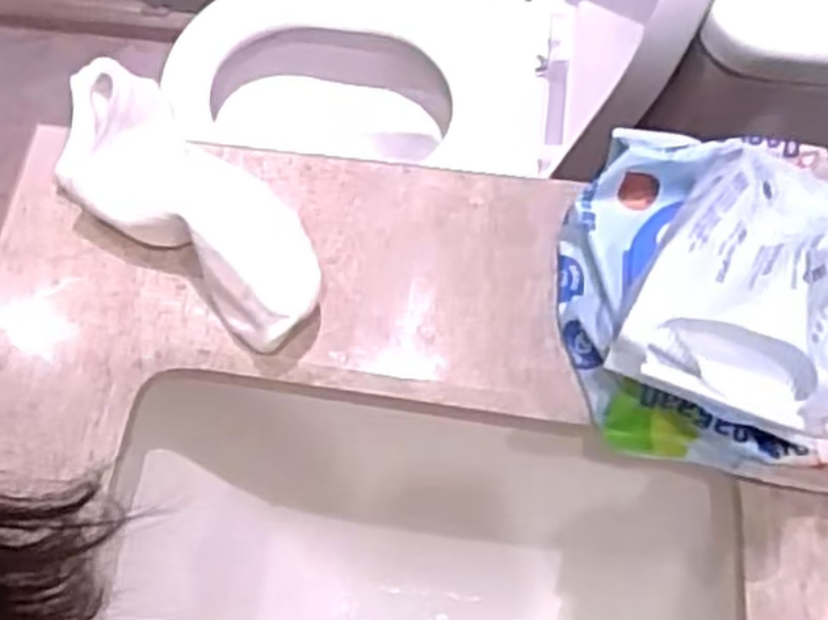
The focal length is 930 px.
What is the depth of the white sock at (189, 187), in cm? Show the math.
Edges: (70, 85), (317, 310)
True span: about 18.6 cm
Span in the image = sqrt((317 - 70)^2 + (310 - 85)^2) = 334 px
Depth = focal length * true span / span in the image = 930 * 18.6 / 334 = 51.8 cm
